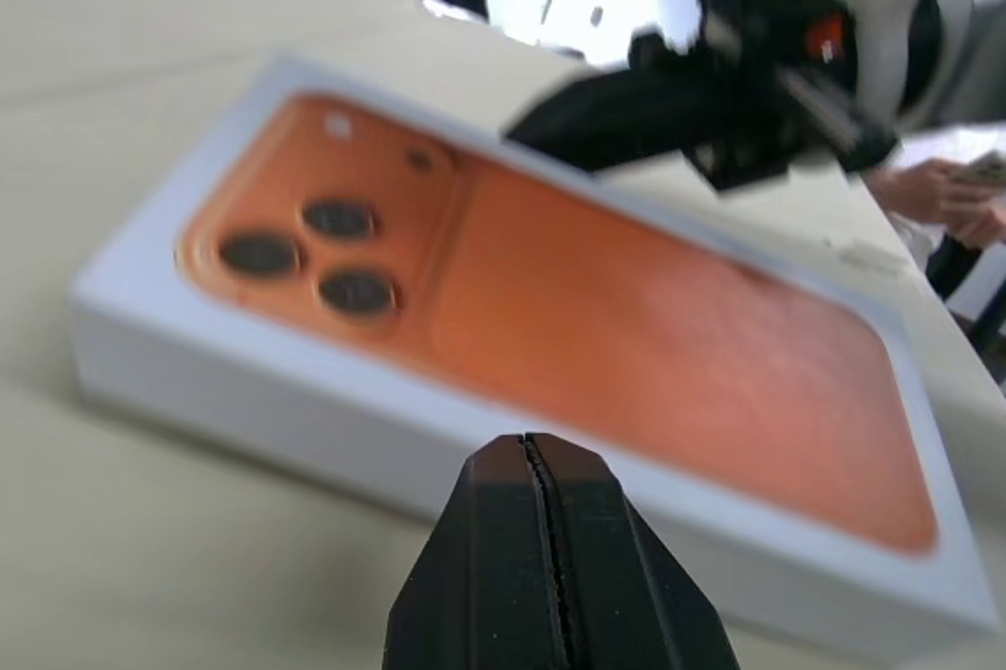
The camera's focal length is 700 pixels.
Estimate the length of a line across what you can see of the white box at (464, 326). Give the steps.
True span ≈ 18.0 cm
Endpoints: (142, 208), (962, 509)
Apparent span = sqrt((962 - 142)^2 + (509 - 208)^2) = 873 px
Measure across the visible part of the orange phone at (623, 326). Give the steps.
True span ≈ 16.2 cm
Endpoints: (226, 180), (909, 432)
Apparent span = sqrt((909 - 226)^2 + (432 - 180)^2) = 728 px
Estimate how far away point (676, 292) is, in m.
0.167
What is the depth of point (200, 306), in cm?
12.0
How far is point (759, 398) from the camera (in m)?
0.151
